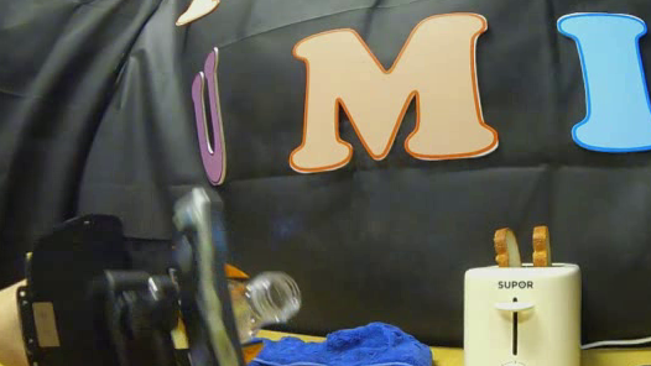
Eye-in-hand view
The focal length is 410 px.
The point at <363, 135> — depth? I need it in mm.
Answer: 694 millimeters
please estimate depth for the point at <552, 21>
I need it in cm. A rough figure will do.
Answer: 56 centimeters
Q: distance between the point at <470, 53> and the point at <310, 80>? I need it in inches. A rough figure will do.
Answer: 12 inches
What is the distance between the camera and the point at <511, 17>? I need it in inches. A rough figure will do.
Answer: 24 inches
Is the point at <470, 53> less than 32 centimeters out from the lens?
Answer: no
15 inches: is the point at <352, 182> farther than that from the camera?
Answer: yes
